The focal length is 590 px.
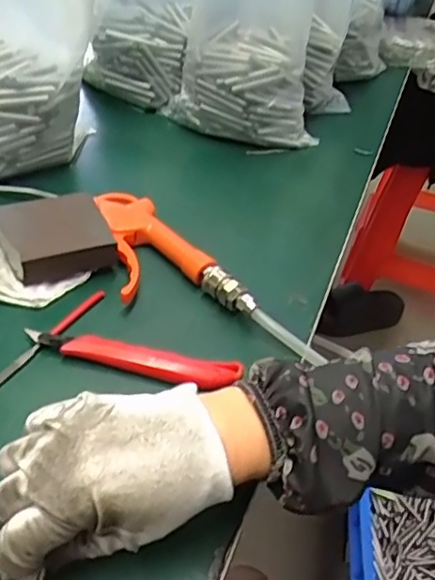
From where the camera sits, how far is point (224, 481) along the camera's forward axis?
0.931ft

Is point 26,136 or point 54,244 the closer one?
point 54,244

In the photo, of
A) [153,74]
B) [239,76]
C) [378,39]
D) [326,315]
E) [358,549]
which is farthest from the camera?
[326,315]

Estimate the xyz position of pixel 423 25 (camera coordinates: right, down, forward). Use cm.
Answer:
(30.0, -38.5, 89.4)

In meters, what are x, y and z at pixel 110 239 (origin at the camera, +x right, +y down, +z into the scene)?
(-0.085, -0.039, 0.472)

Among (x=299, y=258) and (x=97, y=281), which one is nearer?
(x=97, y=281)

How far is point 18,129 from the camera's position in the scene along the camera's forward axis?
531 mm

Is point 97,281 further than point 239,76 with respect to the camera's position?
No

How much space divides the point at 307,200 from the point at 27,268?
325mm

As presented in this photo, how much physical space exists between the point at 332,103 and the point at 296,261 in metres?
0.233

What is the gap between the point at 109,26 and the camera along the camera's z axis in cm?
66.0

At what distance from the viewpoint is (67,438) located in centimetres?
28.0

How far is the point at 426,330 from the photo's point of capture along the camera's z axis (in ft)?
5.785

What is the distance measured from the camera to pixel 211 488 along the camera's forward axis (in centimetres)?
28.2

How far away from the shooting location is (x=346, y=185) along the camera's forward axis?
2.164ft

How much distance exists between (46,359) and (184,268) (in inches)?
5.23

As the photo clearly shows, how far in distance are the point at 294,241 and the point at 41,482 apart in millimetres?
440

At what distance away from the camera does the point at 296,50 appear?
653 millimetres

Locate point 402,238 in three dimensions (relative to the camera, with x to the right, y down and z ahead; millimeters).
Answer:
(641, -175, 2079)

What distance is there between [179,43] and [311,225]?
25.3 cm

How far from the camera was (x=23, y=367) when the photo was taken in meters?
0.400

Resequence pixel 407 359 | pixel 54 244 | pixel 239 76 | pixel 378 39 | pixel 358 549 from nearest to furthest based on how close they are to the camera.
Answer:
pixel 407 359, pixel 54 244, pixel 239 76, pixel 378 39, pixel 358 549

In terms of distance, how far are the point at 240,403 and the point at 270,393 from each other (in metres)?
0.016
